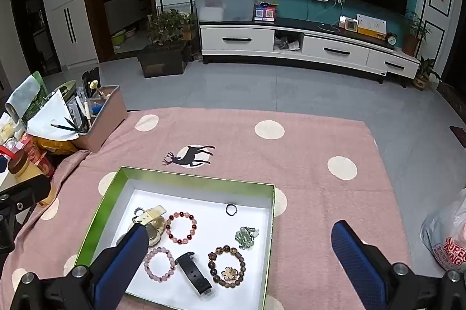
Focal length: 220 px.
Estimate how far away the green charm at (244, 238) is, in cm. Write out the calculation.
True size ≈ 3.8 cm
Endpoints: (240, 248), (250, 227)
Apparent size = √((250 − 240)² + (248 − 227)²) = 23 px
Depth = focal length × true size ÷ apparent size = 220 × 3.8 ÷ 23 = 36.3 cm
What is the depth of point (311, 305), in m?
0.269
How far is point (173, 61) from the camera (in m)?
1.601
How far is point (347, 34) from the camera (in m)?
1.481
